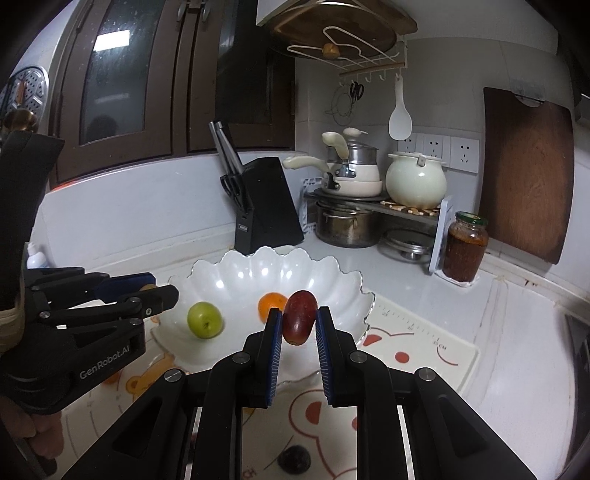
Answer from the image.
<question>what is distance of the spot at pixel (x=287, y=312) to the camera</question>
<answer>I'd say 12.1 centimetres.</answer>
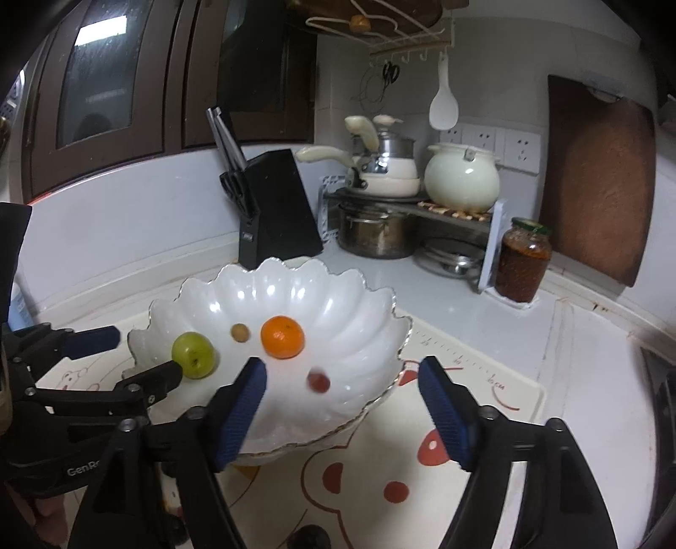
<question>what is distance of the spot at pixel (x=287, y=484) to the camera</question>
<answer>I'd say 15.8 centimetres.</answer>
